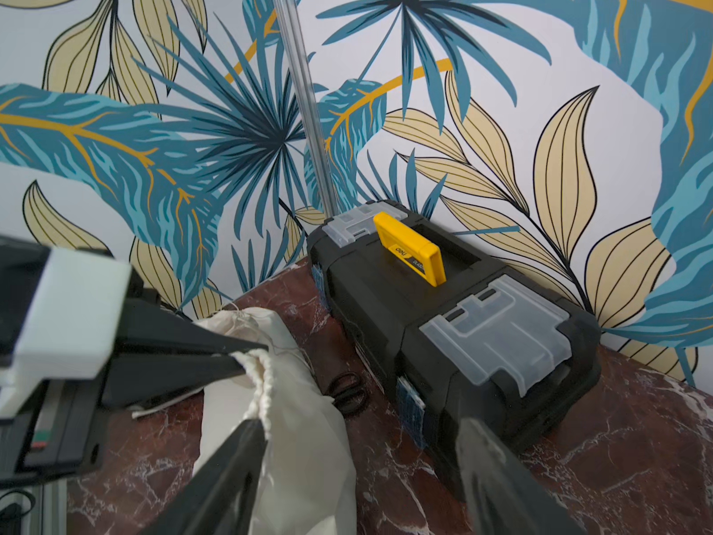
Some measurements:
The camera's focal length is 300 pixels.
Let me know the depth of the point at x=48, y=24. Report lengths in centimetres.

43.9 centimetres, roughly.

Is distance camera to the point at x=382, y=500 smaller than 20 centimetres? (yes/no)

No.

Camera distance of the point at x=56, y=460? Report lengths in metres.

About 0.125 metres.

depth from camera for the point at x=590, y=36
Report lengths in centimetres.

33.3 centimetres.

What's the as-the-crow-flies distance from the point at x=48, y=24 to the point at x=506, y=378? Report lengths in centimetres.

Estimated: 74.1 centimetres.

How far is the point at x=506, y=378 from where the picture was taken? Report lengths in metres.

The point at x=506, y=378 sits about 0.263 metres away.

